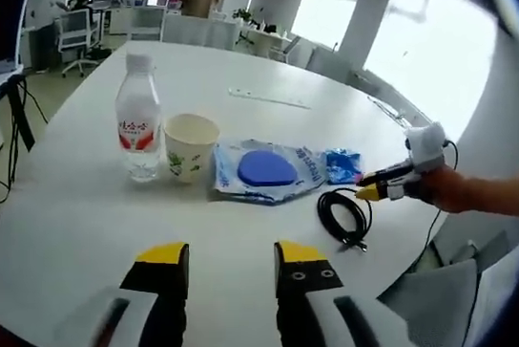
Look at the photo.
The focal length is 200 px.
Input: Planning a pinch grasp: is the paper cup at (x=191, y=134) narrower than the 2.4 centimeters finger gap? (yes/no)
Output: no
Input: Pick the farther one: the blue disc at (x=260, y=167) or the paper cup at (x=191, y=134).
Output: The blue disc, I'd say.
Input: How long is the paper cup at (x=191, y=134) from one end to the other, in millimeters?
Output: It's about 93 millimeters long.
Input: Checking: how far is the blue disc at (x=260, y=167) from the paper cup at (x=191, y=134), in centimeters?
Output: Around 13 centimeters, point to point.
